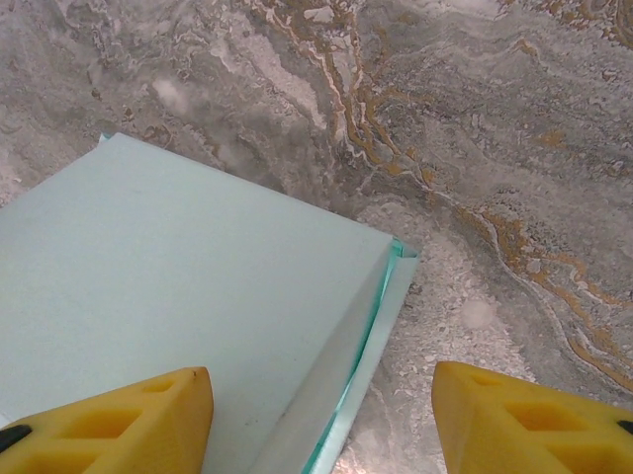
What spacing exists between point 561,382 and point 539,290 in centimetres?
3.5

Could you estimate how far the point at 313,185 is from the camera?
0.187 m

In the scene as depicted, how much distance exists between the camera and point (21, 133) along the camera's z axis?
278mm

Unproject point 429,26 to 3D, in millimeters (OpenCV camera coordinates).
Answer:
(49, -93, 169)

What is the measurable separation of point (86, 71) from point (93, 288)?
198mm

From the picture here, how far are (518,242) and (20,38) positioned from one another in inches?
14.19

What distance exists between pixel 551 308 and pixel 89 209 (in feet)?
0.596

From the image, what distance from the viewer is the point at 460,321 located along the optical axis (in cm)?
15.8

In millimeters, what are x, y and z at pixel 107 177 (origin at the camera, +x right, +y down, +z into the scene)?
(-88, -25, 160)

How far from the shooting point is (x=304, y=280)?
12.1cm

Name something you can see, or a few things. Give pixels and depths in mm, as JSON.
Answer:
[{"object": "box", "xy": [179, 286], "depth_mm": 124}]

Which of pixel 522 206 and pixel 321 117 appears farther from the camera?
pixel 321 117

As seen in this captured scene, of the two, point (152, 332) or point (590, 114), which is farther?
point (590, 114)

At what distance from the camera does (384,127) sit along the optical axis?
175mm

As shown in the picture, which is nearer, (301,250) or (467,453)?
(467,453)

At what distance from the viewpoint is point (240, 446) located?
92 mm

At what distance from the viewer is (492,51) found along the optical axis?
0.521 ft

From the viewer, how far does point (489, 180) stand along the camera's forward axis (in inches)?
6.17
